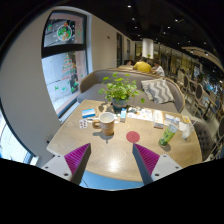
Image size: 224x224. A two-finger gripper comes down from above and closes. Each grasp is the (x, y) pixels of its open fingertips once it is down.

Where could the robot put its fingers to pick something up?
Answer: [[170, 122], [179, 125]]

